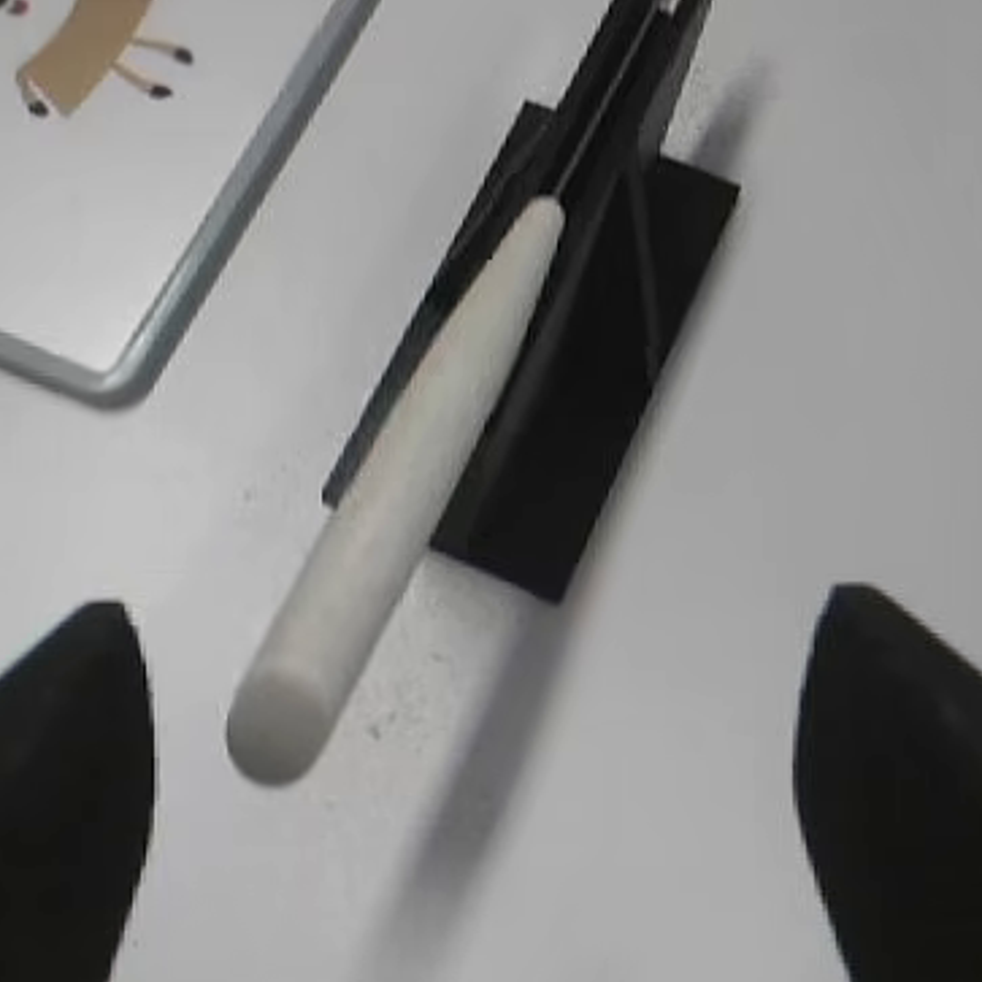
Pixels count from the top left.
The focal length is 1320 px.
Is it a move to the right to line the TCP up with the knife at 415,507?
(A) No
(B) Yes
A
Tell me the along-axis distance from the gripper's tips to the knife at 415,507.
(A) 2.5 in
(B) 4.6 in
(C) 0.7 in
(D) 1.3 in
B
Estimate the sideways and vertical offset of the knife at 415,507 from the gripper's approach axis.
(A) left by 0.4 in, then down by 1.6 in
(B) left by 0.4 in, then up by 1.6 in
A
